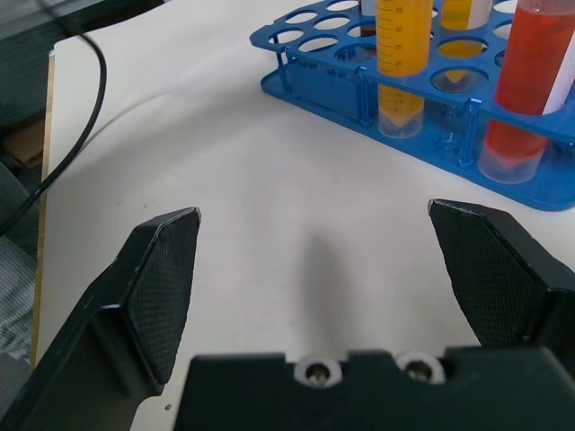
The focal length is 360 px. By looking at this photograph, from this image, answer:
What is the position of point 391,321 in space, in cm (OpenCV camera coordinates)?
(4.4, 4.4, 14.4)

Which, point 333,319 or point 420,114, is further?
point 420,114

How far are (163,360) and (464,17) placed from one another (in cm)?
24.0

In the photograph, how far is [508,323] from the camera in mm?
69

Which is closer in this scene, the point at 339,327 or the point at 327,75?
the point at 339,327

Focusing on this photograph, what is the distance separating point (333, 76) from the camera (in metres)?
0.224

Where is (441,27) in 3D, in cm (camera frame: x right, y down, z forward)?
(9.9, -11.7, 22.0)

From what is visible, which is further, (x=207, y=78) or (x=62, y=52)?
(x=62, y=52)

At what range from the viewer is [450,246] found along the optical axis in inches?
3.65

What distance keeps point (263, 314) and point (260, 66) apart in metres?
0.244

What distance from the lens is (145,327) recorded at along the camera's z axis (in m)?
0.066

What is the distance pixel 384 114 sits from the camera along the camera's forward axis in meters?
0.212

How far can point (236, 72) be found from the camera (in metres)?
0.327

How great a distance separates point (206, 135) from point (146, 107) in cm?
9.2

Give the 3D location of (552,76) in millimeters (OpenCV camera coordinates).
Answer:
(104, -53, 136)

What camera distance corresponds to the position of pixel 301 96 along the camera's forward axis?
267 millimetres

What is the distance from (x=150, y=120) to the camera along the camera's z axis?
306 millimetres

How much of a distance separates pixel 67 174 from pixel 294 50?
201mm

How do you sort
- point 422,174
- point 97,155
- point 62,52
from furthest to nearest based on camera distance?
point 62,52
point 97,155
point 422,174

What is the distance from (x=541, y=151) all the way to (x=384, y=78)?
3.31 inches

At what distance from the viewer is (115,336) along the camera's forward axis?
0.062m

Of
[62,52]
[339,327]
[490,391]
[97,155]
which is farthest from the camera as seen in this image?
[62,52]

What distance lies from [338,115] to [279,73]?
75 mm
